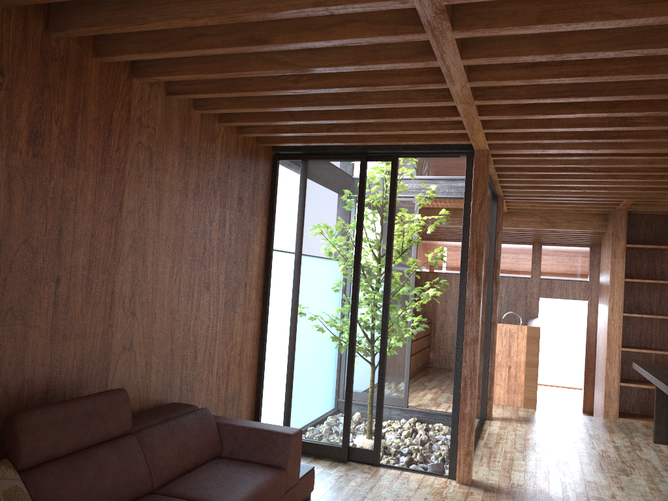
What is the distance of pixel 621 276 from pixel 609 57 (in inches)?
174

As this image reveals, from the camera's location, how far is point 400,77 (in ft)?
9.24

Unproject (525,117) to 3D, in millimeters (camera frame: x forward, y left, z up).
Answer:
(3205, -1008, 754)

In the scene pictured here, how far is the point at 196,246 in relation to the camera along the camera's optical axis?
3.58m

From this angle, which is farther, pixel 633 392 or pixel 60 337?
pixel 633 392

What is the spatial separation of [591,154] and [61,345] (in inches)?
137

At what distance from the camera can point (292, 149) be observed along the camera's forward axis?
4.48m

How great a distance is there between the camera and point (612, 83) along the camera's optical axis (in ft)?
9.12

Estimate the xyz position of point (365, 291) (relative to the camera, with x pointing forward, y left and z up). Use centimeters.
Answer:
(431, -17, -28)

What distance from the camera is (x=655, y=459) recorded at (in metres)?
4.84

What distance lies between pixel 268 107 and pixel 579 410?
7.55m

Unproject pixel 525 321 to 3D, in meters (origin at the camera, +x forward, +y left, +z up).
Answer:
(9.02, -2.84, -1.06)

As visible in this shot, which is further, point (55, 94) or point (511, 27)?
point (55, 94)

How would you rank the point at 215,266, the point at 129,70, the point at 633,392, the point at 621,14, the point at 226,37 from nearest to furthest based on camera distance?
the point at 621,14 → the point at 226,37 → the point at 129,70 → the point at 215,266 → the point at 633,392

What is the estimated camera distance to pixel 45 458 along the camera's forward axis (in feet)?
7.28

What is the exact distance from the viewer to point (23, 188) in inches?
92.8

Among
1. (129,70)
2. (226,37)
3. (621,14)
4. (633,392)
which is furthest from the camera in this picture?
(633,392)

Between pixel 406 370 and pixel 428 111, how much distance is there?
354cm

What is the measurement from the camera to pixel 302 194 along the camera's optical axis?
447 cm

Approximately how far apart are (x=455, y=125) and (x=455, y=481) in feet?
7.84

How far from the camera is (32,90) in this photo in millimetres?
2381

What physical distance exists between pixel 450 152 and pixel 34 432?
10.2 ft

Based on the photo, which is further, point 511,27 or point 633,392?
point 633,392
